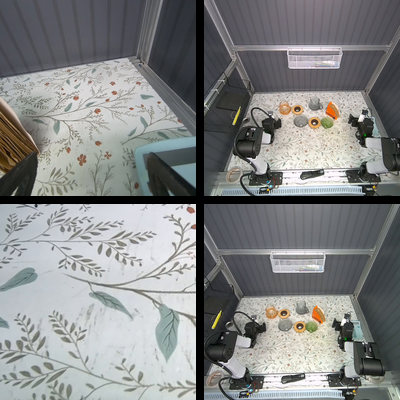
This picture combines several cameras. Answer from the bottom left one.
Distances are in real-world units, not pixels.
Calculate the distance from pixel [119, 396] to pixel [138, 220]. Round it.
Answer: 15 centimetres
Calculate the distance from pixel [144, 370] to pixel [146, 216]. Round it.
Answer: 14 centimetres
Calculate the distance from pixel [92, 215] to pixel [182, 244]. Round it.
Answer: 10 centimetres
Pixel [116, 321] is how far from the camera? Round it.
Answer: 19 centimetres
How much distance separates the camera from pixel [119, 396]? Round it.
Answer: 16 centimetres
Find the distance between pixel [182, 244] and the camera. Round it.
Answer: 22 centimetres
